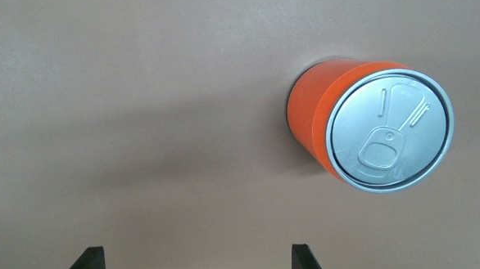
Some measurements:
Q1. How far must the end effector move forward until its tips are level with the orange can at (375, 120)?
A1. about 27.6 centimeters

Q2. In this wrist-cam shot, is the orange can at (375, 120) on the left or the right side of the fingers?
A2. right

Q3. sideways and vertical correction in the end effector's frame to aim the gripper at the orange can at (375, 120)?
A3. right by 22.8 centimeters / up by 4.7 centimeters

